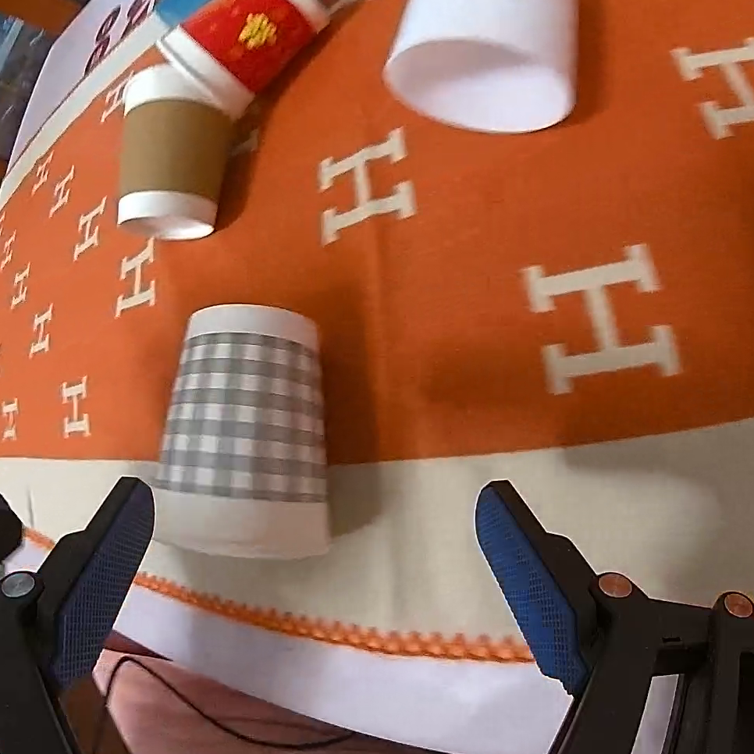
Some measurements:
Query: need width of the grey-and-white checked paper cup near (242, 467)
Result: The grey-and-white checked paper cup near (242, 467): about 6 centimetres.
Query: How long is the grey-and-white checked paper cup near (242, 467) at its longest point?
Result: Approximately 9 centimetres.
